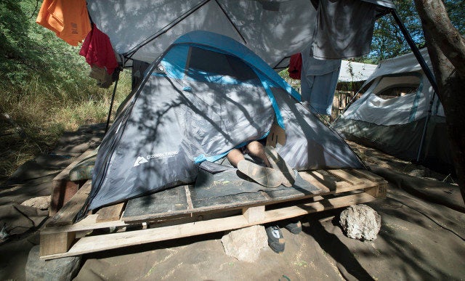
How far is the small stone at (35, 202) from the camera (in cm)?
242.6
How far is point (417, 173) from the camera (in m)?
3.77
